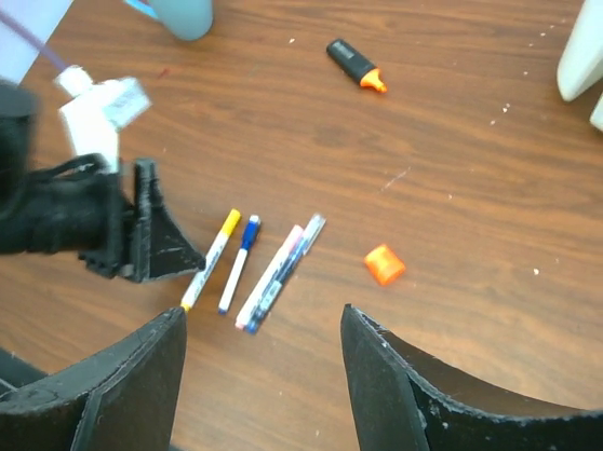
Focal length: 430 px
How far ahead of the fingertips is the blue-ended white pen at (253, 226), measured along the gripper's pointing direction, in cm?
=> Around 24.2 centimetres forward.
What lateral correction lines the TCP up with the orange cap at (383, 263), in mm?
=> Around 114 millimetres right.
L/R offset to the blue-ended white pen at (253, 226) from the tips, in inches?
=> Something like 0.5 inches left.
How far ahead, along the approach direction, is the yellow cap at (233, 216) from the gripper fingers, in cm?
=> Looks like 26.1 centimetres.
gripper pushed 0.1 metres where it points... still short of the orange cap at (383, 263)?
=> yes
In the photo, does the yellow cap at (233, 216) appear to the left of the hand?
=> yes
